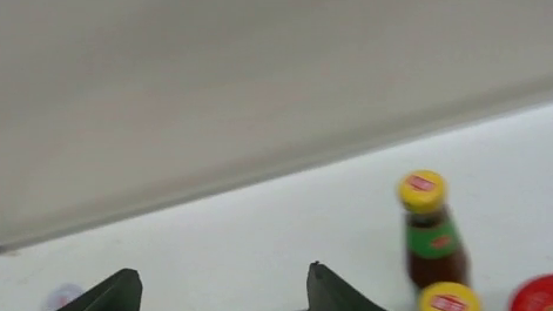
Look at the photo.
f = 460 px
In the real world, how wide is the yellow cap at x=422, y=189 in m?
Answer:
0.031
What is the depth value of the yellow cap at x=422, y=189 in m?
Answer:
0.327
